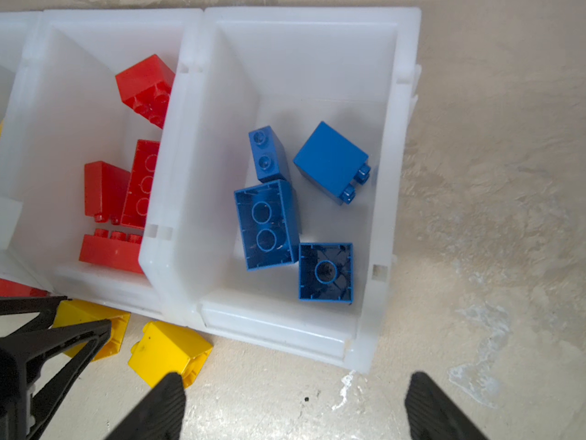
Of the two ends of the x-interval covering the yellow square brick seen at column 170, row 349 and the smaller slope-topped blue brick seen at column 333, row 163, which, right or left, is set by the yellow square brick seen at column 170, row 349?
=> Left
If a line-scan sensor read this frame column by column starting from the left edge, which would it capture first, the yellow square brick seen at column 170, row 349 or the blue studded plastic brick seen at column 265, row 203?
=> The yellow square brick
